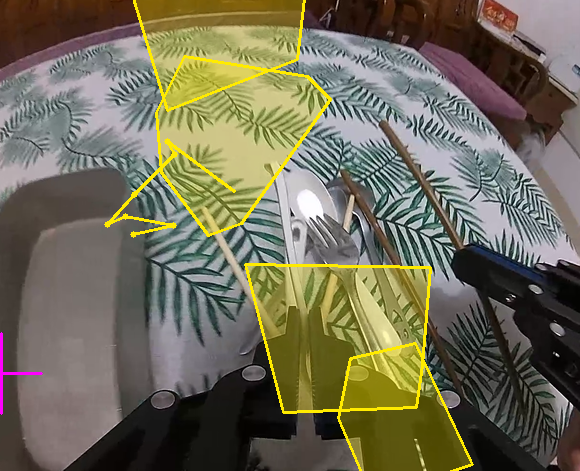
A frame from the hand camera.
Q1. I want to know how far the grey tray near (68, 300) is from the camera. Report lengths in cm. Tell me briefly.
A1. Depth: 16.4cm.

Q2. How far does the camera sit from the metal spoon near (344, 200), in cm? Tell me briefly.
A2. It's roughly 24.9cm from the lens.

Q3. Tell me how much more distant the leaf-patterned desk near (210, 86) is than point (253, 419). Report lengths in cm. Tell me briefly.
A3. Roughly 26.5cm farther from the camera.

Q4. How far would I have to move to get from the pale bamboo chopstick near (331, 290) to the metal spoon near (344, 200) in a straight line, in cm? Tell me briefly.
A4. ~8.8cm

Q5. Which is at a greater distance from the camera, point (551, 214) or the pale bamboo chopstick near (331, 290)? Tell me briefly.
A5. Point (551, 214), I'd say.

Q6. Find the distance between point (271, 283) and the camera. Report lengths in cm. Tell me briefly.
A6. It's 20.1cm away.

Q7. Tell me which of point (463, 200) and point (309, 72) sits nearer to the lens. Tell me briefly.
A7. Point (463, 200), it seems.

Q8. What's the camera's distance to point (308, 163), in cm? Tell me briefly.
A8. Somewhere near 27.1cm.

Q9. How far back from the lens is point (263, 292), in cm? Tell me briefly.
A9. Somewhere near 19.6cm.

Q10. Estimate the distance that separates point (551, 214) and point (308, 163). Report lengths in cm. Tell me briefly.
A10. Around 37.9cm, point to point.

